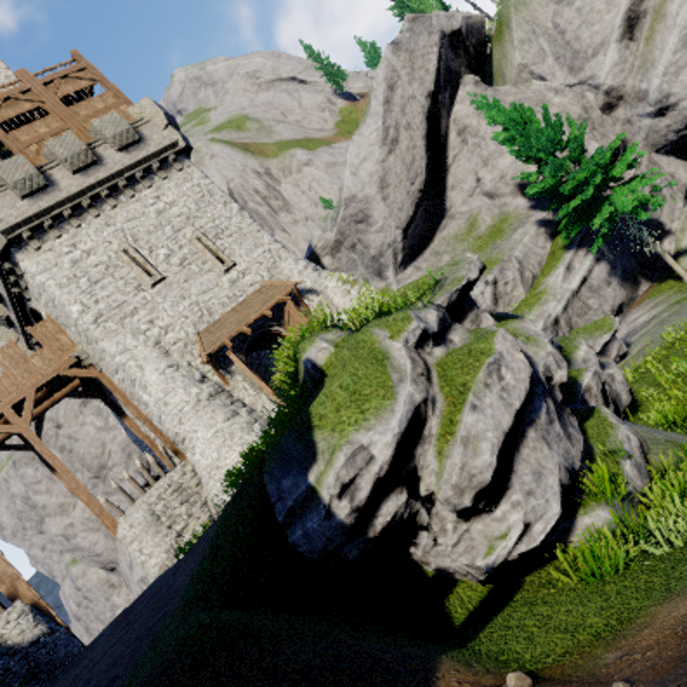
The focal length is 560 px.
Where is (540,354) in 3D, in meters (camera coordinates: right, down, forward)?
(3.93, 0.23, 11.35)

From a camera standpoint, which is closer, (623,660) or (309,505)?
(623,660)

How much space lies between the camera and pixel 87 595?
208 feet

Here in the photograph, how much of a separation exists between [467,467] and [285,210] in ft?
163

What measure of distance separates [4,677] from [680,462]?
21.6 meters

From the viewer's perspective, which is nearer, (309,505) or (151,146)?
(309,505)

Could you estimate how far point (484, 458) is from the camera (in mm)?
8331

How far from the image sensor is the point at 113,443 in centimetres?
5004

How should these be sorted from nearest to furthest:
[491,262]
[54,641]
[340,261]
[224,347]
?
1. [54,641]
2. [224,347]
3. [491,262]
4. [340,261]

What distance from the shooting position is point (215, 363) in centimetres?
2348

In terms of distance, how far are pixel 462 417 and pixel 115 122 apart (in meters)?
24.8

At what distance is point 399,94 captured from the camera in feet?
111

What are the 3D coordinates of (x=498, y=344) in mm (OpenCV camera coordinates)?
(2682, 19, 9806)

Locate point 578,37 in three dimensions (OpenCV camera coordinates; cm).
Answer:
(1344, -1760, 3293)

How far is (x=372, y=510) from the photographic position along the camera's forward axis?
340 inches

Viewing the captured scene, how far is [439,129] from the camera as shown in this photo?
1382 inches

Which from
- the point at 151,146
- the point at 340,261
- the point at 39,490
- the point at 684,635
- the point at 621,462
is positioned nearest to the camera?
the point at 684,635

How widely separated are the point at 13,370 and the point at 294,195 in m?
36.8

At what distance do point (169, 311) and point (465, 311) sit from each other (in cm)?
1427

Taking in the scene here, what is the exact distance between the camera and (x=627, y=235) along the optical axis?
97.9 ft

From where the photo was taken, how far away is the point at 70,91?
28.1 meters

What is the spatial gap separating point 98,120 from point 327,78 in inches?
1709

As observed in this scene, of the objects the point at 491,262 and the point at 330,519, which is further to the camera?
the point at 491,262
